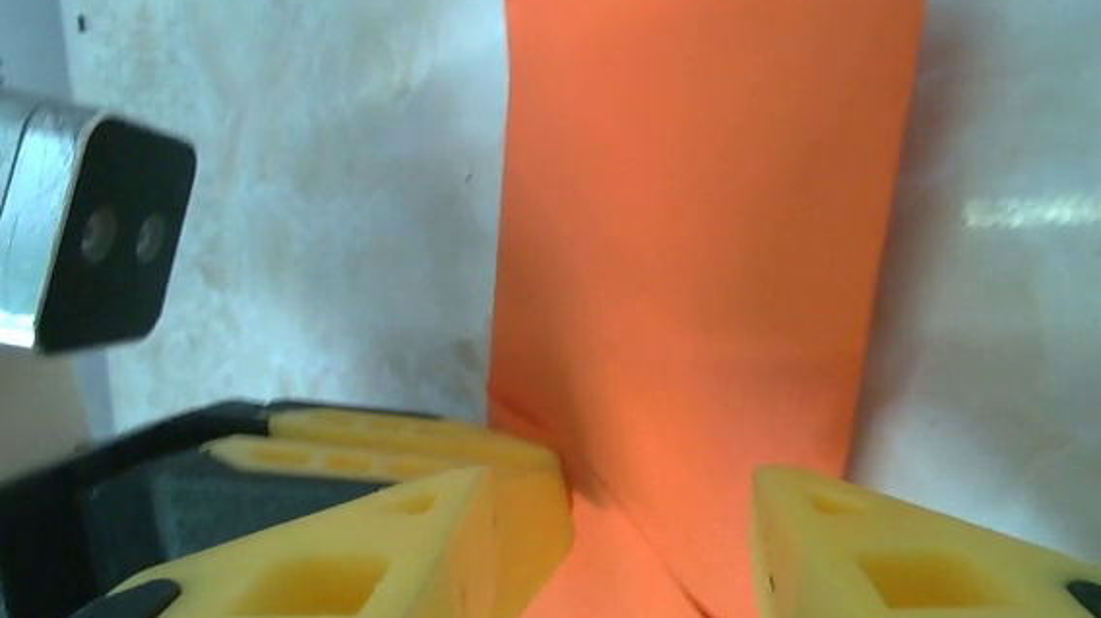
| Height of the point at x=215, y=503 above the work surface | 7 centimeters |
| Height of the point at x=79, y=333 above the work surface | 8 centimeters |
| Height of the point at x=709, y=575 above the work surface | 0 centimeters |
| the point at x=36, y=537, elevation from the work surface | 9 centimeters |
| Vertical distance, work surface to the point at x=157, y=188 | 6 centimeters |
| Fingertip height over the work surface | 4 centimeters |
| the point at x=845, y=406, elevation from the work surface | 0 centimeters |
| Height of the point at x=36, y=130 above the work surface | 8 centimeters |
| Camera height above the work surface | 10 centimeters |
